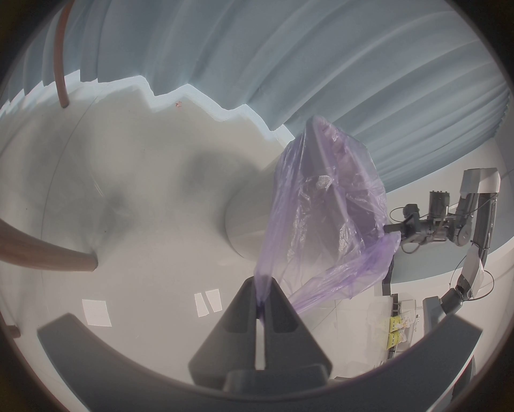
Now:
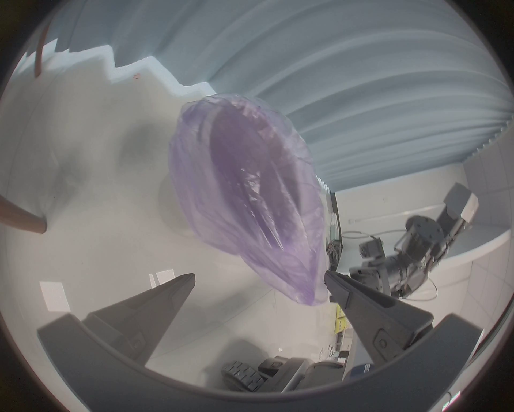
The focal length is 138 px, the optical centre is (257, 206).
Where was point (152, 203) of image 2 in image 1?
[217, 232]
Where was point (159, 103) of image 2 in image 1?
[206, 129]
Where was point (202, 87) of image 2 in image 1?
[243, 110]
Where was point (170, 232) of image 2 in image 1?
[238, 261]
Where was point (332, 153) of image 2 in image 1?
[374, 155]
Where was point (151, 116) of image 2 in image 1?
[201, 142]
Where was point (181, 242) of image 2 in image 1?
[249, 269]
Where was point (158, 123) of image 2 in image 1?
[211, 149]
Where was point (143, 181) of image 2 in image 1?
[205, 210]
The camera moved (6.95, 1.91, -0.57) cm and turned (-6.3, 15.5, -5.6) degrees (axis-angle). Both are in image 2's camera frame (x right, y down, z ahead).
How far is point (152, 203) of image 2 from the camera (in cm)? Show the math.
In image 1: (217, 232)
Lens distortion: too large to triangulate
Depth by eye ≈ 25.5 cm
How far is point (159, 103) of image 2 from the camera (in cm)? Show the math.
In image 1: (206, 129)
Lens distortion: too large to triangulate
Depth by eye ≈ 27.8 cm
